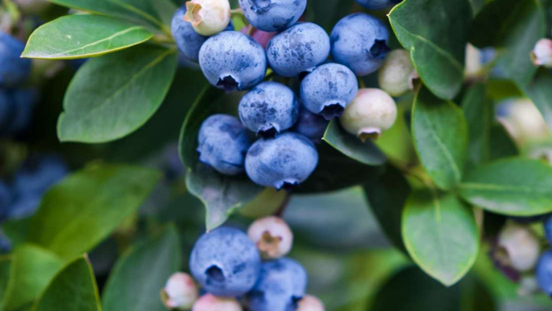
Is the unripe white berry @ <369, 113> nearer than 0.1 m to the camera or not?
A. No
B. Yes
A

How far from the unripe white berry @ <369, 113> is point <313, 79>?
0.015 m

depth of the cluster of blueberries @ <299, 48>
A. 0.238 m
B. 0.133 m
C. 0.075 m
A

Compute the depth of point <303, 64> in camera coordinates.
A. 0.109 m
B. 0.239 m
B

Measure how far the cluster of blueberries @ <299, 48> and point <264, 101> are from each other.
0.012 m

Let me check the distance from point <274, 283> to point <303, 64>.
A. 0.051 m
B. 0.025 m
A

For this image, determine the depth of point <313, 79>.
A. 0.239 m
B. 0.121 m
C. 0.061 m
A

